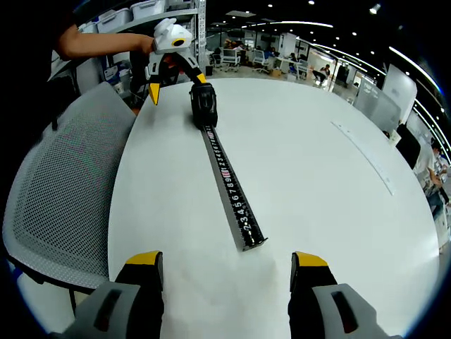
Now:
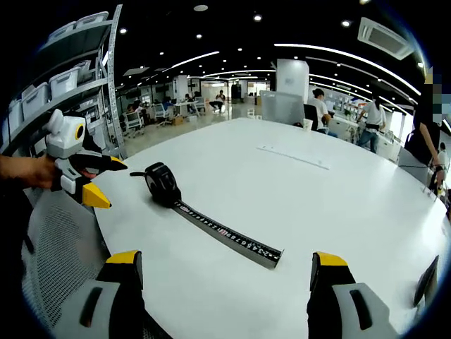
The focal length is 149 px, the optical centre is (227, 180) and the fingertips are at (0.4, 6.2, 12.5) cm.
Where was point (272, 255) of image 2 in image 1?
[251, 234]
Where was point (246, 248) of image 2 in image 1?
[231, 207]
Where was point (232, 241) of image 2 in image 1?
[225, 190]
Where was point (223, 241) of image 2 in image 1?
[218, 183]
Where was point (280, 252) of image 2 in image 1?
[262, 239]
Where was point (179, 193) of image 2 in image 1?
[215, 119]
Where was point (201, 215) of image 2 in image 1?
[220, 148]
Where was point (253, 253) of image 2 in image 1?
[233, 217]
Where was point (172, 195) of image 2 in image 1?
[207, 117]
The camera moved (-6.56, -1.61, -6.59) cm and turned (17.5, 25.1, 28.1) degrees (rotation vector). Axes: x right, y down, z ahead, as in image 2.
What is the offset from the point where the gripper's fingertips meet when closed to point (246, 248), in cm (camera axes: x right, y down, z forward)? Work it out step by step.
Match in image 1: (231, 207)
Lens distortion: small
Without the rotation = (231, 207) rotated by (-17.5, -25.1, -28.1) degrees = (189, 273)
Parallax in x = 189 - 246 = -57 px
Pixels from centre = 189 - 227 = -38 px
Depth = (focal length · move right - pixels from centre · move ahead) / parallax = (149 · (-6.56) - (-38) · (-6.59)) / (-57) = (-977.44 - 250.42) / (-57) = -1227.86 / (-57) = 21.5 cm
Right of the camera ≈ 3.0 cm
Down from the camera ≈ 10.8 cm
From the fingertips = (right, down, depth) - fingertips = (3.0, 10.8, 21.5) - (0.4, 6.2, 12.5) = (2.6, 4.6, 9.0) cm
Would the fingertips close on that exact spot? no
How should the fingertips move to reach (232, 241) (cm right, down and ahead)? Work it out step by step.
Match in image 1: (225, 190)
Lens distortion: small
Without the rotation = (225, 190) rotated by (-17.5, -25.1, -28.1) degrees = (173, 258)
Parallax in x = 173 - 232 = -59 px
Pixels from centre = 173 - 227 = -54 px
Depth = (focal length · move right - pixels from centre · move ahead) / parallax = (149 · (-6.56) - (-54) · (-6.59)) / (-59) = (-977.44 - 355.86) / (-59) = -1333.3 / (-59) = 22.6 cm
Right of the camera ≈ 0.9 cm
Down from the camera ≈ 9.8 cm
From the fingertips = (right, down, depth) - fingertips = (0.9, 9.8, 22.6) - (0.4, 6.2, 12.5) = (0.5, 3.6, 10.1) cm
Would the fingertips close on that exact spot? no
